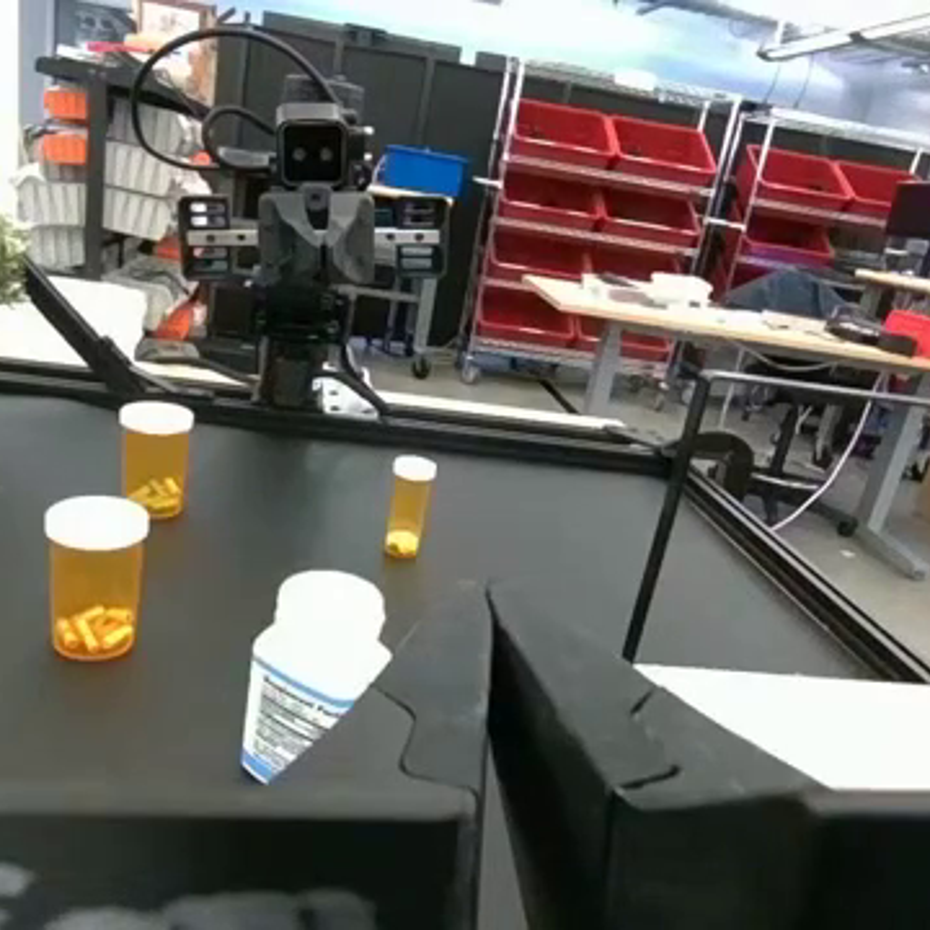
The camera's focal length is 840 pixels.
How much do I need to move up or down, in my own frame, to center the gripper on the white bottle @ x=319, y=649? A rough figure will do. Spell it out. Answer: eleven centimetres down
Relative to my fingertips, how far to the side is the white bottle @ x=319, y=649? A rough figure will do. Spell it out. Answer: four centimetres to the left
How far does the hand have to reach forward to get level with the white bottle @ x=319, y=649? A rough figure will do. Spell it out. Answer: seventeen centimetres
